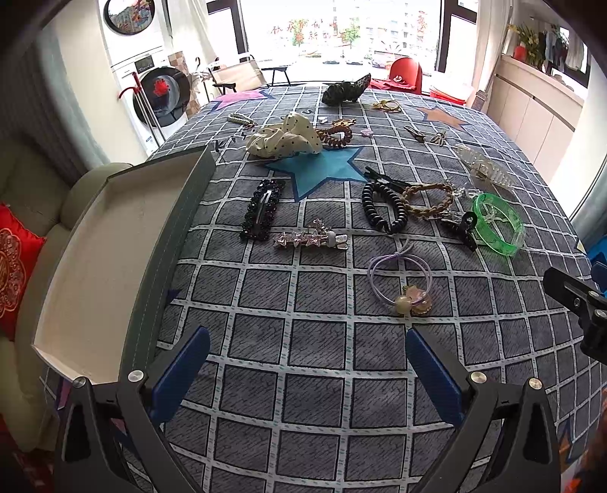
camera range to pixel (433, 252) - 0.181 m
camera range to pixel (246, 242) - 0.203 m
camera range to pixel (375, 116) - 0.346 m
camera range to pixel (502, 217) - 0.202 m
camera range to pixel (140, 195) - 0.260 m
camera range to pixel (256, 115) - 0.378 m
